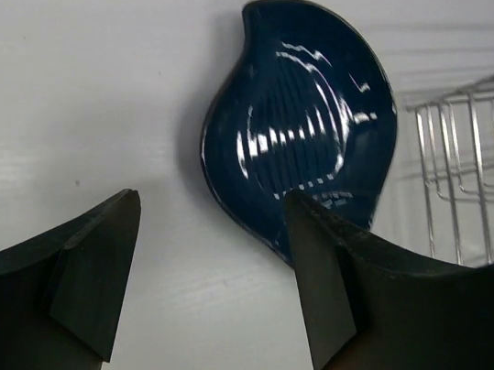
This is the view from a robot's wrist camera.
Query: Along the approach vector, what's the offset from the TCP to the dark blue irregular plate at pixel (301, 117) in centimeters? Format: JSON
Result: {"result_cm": 9.9}
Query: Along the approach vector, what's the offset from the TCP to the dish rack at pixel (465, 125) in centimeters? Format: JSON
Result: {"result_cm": 16.1}
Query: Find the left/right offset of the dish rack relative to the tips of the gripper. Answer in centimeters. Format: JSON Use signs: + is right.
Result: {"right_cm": 24.2}
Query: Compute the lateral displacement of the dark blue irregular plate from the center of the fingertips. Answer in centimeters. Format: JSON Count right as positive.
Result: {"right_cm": 6.0}
